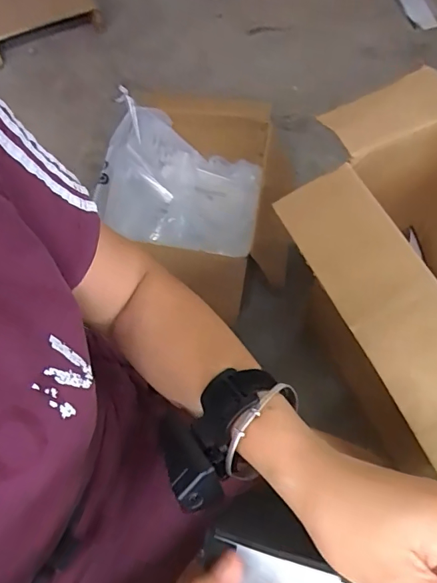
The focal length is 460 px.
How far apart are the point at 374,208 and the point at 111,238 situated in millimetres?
382

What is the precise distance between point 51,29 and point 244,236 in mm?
1310

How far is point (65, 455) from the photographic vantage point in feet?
0.978

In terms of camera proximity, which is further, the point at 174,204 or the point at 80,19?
the point at 80,19

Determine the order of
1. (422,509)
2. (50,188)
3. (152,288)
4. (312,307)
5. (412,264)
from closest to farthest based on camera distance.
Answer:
(422,509)
(50,188)
(152,288)
(412,264)
(312,307)

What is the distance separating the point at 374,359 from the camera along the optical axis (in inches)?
21.85

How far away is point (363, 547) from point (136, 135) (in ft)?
3.609

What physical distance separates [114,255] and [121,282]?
23 mm

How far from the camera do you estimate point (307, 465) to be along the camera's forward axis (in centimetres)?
26.2

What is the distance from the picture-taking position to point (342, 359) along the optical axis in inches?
41.38

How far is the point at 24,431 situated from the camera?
270 millimetres

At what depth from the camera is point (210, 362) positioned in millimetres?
330

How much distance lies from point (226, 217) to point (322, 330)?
1.234 feet

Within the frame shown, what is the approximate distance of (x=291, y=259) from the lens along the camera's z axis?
111.9 cm

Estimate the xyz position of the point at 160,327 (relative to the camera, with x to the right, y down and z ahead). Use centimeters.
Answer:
(-4.5, 2.8, 35.6)

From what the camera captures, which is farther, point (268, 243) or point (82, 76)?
point (82, 76)

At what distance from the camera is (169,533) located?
0.488m

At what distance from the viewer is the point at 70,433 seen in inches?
11.73

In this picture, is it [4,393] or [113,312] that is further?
[113,312]

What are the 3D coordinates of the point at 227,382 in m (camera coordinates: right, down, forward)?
(0.006, 0.061, 0.309)

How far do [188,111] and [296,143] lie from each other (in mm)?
385

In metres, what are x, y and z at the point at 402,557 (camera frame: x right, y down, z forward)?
(0.092, 0.133, 0.229)

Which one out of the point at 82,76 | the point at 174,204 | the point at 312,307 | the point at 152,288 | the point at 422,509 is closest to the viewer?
the point at 422,509
